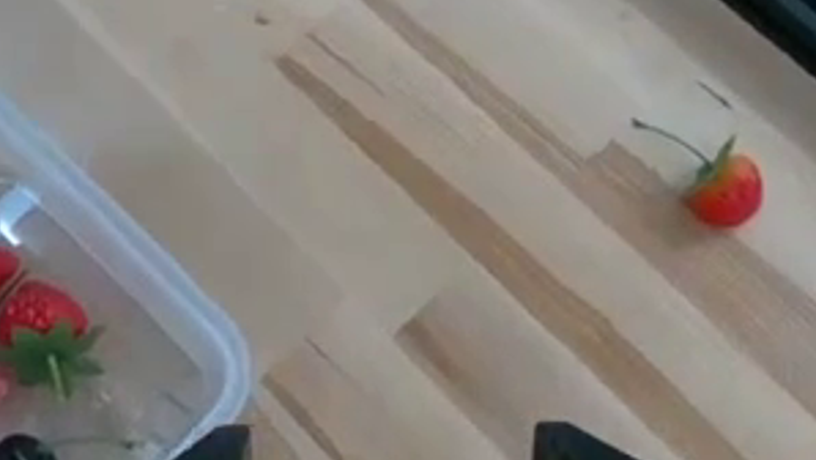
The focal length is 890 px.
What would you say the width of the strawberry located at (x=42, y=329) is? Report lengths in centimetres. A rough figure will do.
Best guess: 4 centimetres.
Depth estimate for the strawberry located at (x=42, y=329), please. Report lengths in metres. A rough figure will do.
Estimated at 0.32 metres.
